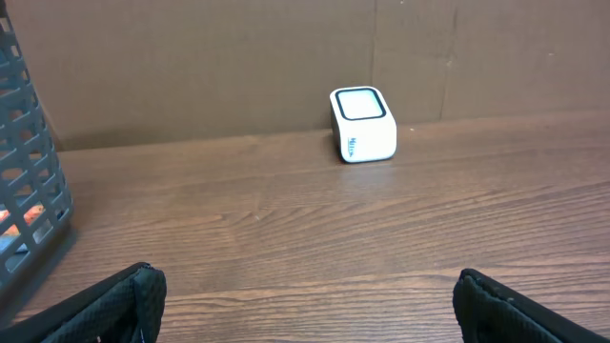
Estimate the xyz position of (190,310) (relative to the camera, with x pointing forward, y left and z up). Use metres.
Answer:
(0.283, 0.107, -0.127)

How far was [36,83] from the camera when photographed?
1.932 ft

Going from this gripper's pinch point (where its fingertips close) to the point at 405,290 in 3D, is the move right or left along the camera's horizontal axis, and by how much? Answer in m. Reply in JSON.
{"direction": "right", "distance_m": 0.093}

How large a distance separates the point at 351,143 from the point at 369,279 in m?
0.23

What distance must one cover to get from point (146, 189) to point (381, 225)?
1.153 ft

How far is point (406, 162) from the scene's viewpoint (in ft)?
1.61

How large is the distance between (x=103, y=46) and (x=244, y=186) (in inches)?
15.14

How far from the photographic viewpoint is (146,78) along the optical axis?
23.15 inches

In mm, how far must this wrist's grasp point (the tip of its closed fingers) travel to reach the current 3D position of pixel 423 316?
216

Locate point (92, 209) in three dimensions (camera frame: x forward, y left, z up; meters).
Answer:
(0.434, 0.302, -0.052)

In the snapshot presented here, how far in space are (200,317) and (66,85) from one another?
1.872ft

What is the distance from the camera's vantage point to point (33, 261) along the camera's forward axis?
30.8 cm

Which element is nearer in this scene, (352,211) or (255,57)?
(352,211)

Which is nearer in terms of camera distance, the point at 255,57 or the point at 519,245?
the point at 519,245

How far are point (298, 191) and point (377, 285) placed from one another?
0.18m

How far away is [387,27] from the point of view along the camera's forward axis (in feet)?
1.78

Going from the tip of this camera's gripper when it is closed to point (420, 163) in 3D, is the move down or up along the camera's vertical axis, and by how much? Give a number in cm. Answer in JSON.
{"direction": "up", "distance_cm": 4.8}

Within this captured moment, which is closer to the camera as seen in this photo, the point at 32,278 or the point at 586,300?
the point at 586,300

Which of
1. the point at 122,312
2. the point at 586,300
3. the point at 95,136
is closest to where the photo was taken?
the point at 122,312

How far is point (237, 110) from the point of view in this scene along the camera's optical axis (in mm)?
622

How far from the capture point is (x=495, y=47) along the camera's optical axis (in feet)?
1.86

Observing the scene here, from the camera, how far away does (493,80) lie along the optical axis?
1.961 ft

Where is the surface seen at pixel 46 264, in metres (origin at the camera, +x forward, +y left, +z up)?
(0.328, 0.279, -0.099)

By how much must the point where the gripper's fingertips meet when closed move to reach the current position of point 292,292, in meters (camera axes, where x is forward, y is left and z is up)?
(0.198, 0.012, -0.080)

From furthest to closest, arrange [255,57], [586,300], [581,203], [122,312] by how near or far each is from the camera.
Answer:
[255,57], [581,203], [586,300], [122,312]

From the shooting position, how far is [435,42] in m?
0.56

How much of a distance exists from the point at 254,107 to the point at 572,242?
0.53m
